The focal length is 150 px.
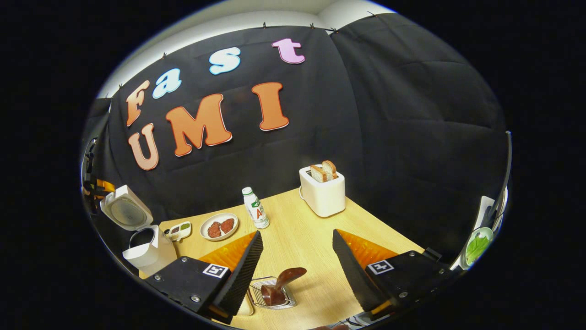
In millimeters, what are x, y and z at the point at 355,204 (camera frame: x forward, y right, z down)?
(544, 245, 164)

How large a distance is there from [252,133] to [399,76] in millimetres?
866

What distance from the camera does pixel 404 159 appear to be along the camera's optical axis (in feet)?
2.042

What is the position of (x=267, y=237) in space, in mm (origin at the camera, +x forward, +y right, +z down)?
(474, -96, 282)

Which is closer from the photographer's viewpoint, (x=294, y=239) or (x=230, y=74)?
(x=294, y=239)

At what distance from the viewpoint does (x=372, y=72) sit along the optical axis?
0.585 meters

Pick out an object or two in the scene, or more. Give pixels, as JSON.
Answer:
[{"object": "wooden spoon", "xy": [280, 285]}]

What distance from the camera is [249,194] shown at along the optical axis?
48.6 cm

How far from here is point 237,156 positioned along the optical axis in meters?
0.733

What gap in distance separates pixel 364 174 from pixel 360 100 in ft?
1.866

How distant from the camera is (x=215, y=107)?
0.613 meters

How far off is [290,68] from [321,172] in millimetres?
670

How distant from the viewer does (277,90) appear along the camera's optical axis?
0.675 meters

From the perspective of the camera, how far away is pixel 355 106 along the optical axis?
82.1cm

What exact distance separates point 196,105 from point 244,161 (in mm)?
446

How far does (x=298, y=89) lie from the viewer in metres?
0.701

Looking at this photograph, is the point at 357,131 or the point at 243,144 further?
the point at 357,131

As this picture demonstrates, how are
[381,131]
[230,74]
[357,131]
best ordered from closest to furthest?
[230,74]
[381,131]
[357,131]
